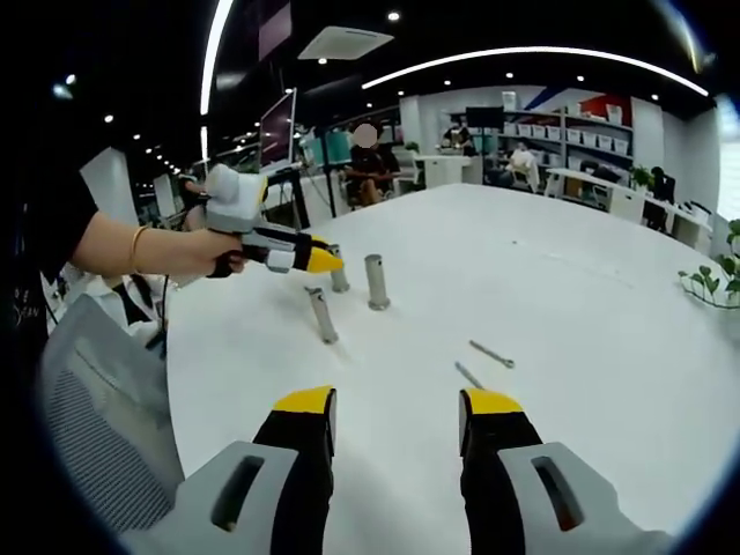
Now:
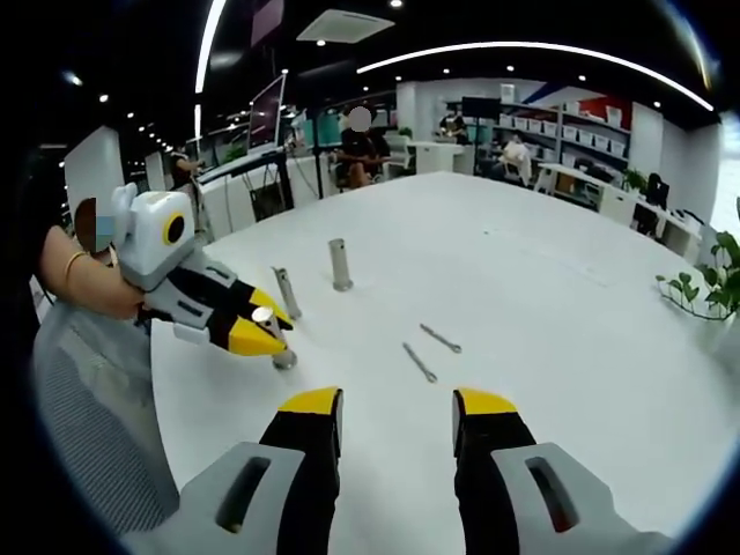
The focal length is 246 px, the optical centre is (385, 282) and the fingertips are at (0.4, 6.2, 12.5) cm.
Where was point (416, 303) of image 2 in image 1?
[453, 318]
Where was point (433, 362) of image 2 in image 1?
[486, 379]
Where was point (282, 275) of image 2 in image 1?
[318, 296]
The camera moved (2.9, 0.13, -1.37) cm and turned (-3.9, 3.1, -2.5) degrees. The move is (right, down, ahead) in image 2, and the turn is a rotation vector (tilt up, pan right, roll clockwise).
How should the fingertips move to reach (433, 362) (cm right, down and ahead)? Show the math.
Match in image 1: (486, 379)
Lens distortion: too large to triangulate
Estimated depth ≈ 21.5 cm
Right of the camera ≈ 4.4 cm
Down from the camera ≈ 7.4 cm
Offset = (right, down, depth) - fingertips = (4.4, 7.4, 21.5) - (0.4, 6.2, 12.5) = (4.0, 1.2, 9.0) cm
Is that point where the fingertips would close? no
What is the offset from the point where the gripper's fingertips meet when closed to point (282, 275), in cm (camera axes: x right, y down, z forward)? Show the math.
Match in image 1: (318, 296)
Lens distortion: too large to triangulate
Estimated depth ≈ 23.8 cm
Right of the camera ≈ -10.6 cm
Down from the camera ≈ -0.7 cm
Offset = (right, down, depth) - fingertips = (-10.6, -0.7, 23.8) - (0.4, 6.2, 12.5) = (-11.0, -6.9, 11.3) cm
Is that point where the fingertips would close? no
